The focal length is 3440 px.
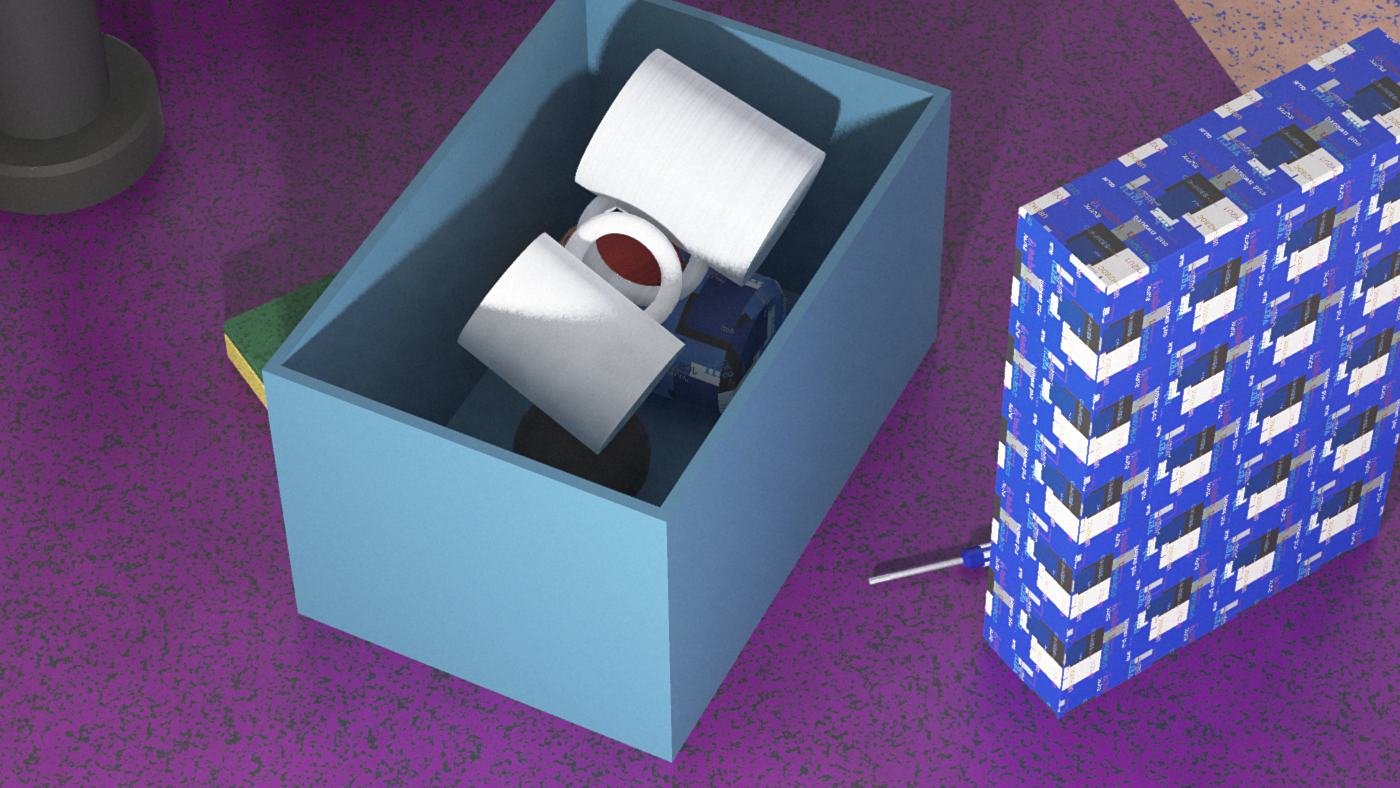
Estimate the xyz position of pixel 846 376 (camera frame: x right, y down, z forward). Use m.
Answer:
(0.070, -0.008, 1.632)

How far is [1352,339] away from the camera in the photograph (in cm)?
152.9

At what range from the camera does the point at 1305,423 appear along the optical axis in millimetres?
1553

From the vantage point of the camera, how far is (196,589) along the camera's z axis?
165.1cm

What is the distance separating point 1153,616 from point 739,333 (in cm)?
24.6

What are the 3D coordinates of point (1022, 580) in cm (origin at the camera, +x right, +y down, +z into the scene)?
(14.7, 8.5, 156.3)

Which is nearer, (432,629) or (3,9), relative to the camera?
(432,629)

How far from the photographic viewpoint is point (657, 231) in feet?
5.315

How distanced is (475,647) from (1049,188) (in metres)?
0.442

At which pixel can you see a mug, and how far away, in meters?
(578, 331), 1.575 meters

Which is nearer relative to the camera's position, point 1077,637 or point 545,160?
point 1077,637

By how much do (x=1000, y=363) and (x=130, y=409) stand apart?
44.0 centimetres

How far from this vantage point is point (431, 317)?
1.655 m

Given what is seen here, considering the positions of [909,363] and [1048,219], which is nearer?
[1048,219]

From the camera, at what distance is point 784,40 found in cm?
166.0

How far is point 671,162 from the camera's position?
1.608 m

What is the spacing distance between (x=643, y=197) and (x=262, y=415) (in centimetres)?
24.4

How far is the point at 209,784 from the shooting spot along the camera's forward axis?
61.93 inches
